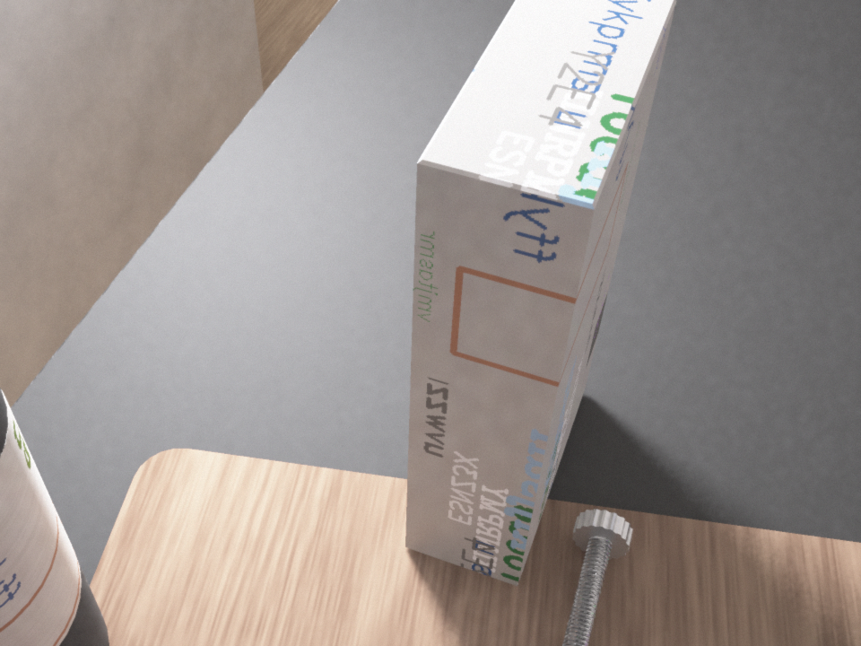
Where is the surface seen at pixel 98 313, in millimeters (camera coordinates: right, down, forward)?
(-136, -4, 412)

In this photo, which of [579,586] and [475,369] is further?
[579,586]

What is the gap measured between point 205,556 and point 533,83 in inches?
7.64

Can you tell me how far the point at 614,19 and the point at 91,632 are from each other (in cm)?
22.6

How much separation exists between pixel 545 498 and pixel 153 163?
0.675 metres

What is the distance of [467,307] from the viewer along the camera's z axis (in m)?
0.247

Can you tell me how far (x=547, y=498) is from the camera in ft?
1.182

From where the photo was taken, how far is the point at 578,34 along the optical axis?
0.838 ft

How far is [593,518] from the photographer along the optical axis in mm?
332

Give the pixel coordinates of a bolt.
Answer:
(599, 548)

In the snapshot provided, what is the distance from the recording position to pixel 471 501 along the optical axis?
0.308 metres

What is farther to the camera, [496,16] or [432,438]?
[496,16]

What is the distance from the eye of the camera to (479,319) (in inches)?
9.78

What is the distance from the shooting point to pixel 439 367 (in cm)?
26.7

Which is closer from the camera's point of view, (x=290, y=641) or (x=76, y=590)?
(x=76, y=590)

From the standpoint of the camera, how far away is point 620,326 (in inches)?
16.44

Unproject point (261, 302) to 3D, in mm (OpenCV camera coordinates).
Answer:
(-70, -8, 420)

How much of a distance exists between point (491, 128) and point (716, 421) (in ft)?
0.662
